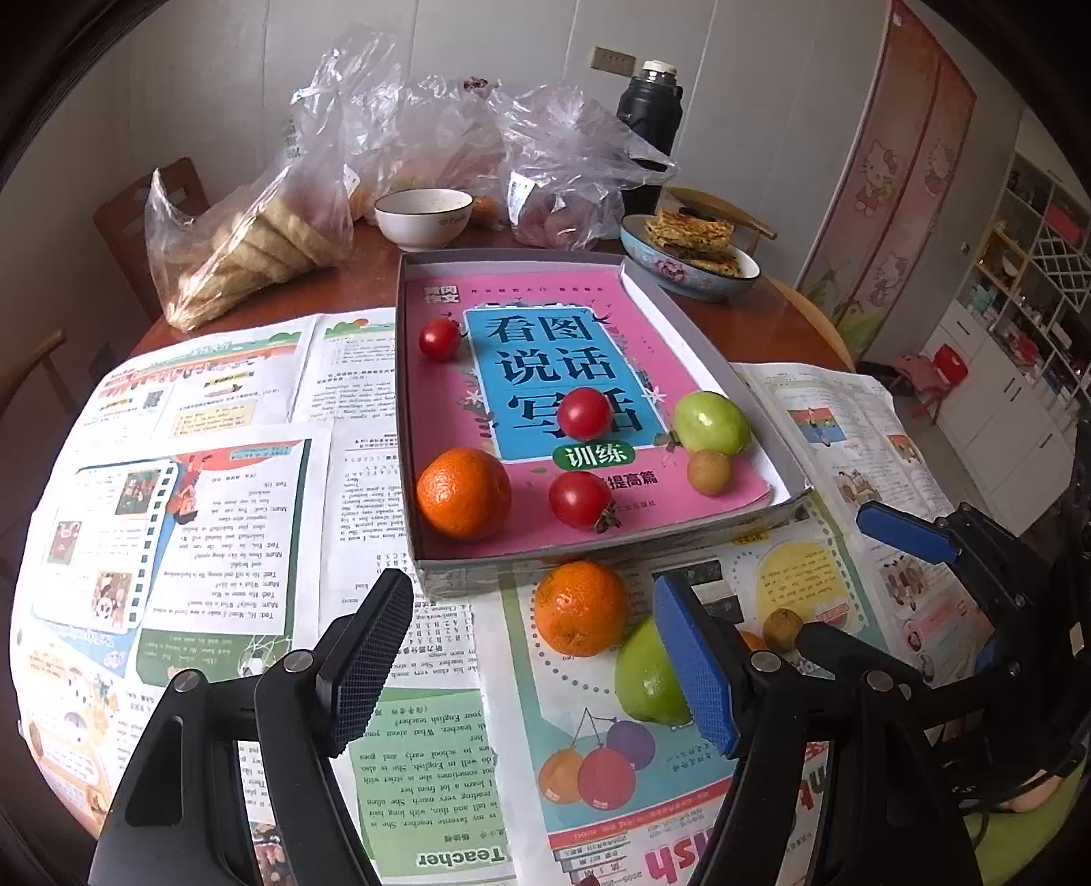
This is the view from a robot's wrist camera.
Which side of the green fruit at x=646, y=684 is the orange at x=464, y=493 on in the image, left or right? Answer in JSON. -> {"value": "left"}
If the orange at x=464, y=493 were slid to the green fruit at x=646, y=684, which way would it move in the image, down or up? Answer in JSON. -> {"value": "down"}
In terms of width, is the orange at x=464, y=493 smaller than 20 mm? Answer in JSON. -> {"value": false}
